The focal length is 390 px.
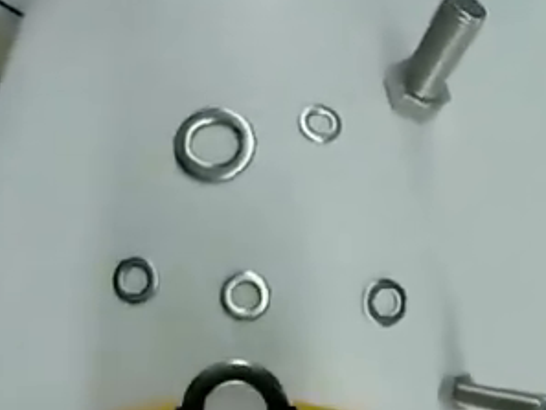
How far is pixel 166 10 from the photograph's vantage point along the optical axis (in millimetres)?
201

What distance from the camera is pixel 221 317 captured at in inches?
5.83

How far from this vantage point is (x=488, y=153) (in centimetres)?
18.1

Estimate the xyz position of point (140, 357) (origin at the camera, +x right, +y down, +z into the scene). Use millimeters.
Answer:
(-52, 61, 140)

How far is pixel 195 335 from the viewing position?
145 millimetres

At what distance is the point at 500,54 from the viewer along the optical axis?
208 mm

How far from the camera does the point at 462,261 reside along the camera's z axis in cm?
16.2

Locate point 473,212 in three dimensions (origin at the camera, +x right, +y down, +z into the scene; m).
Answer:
(0.096, 0.002, 0.170)

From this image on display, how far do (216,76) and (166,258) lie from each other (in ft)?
0.304

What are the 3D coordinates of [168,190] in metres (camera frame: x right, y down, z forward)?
(-0.045, -0.007, 0.164)

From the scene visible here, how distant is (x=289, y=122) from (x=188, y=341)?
0.347 feet

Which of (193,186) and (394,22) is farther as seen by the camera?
(394,22)

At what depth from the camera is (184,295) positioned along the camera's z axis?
0.150 m

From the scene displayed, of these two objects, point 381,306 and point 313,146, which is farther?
point 313,146

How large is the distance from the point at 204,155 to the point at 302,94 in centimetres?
5.6

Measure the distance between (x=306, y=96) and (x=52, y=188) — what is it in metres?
0.128

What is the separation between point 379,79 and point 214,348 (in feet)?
0.495

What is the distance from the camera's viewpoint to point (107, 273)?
5.94 inches

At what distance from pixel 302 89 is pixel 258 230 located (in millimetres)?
74

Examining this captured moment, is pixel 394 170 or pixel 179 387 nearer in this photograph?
pixel 179 387

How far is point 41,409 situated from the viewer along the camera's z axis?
5.07 inches
